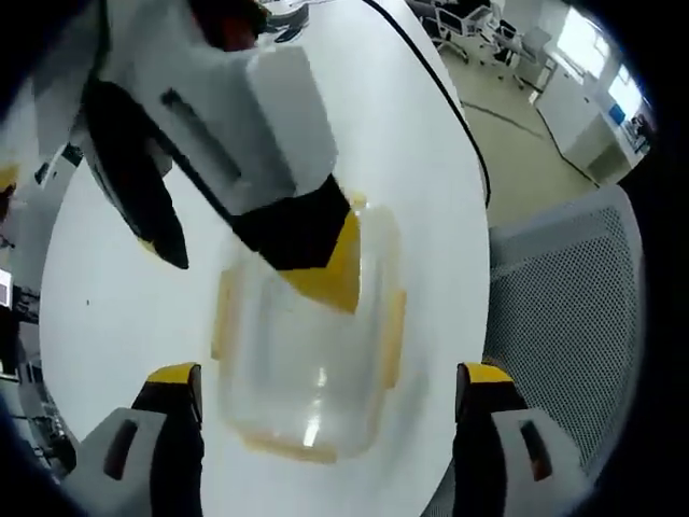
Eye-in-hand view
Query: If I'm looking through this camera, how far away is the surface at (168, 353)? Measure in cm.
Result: 19.3cm
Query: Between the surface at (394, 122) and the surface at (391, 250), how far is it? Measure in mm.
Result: 179mm
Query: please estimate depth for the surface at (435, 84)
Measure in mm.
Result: 283mm
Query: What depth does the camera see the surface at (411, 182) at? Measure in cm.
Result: 23.0cm
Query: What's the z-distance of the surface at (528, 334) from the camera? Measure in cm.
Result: 16.4cm
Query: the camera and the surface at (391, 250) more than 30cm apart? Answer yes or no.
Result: no
